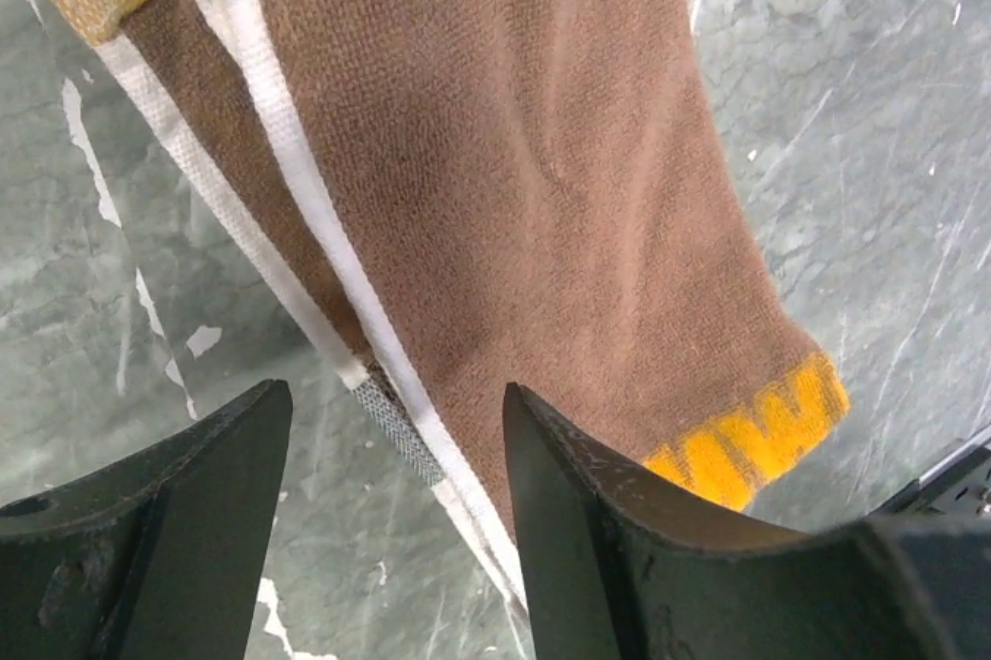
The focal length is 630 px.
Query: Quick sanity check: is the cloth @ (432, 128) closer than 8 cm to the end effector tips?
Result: yep
